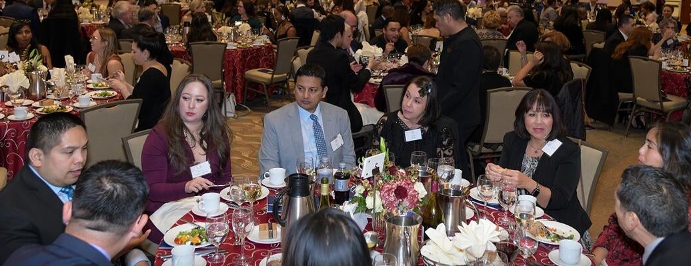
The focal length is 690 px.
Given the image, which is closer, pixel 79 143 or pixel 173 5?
pixel 79 143

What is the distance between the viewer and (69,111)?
4870mm

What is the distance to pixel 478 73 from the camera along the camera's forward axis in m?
4.97

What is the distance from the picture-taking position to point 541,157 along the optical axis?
11.4 feet

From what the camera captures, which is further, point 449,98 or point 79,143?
point 449,98

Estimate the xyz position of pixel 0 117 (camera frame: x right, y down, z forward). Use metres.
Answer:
(-2.32, -0.11, 4.68)

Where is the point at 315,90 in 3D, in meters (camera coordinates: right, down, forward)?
(-0.17, -0.24, 3.91)

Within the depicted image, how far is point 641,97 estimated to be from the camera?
7.08 m

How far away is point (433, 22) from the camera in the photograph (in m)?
9.87

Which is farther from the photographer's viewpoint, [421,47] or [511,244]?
[421,47]

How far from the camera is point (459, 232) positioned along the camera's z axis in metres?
2.64

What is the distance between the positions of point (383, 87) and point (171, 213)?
8.91 ft

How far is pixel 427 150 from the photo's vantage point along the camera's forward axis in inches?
156

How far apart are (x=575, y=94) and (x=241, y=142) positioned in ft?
10.7

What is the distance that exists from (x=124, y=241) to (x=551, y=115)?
7.32ft

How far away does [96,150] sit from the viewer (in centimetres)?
451

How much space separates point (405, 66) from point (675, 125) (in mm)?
3123

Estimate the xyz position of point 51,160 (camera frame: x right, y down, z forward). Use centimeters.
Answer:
(-111, 10, 263)

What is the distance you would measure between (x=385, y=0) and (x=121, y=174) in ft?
44.6

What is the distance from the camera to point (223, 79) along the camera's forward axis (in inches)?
309

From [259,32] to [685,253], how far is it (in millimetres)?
8053

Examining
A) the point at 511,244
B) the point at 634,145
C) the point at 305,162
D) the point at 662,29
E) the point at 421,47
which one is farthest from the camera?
the point at 662,29

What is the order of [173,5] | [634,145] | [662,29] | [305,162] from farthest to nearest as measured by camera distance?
[173,5] → [662,29] → [634,145] → [305,162]
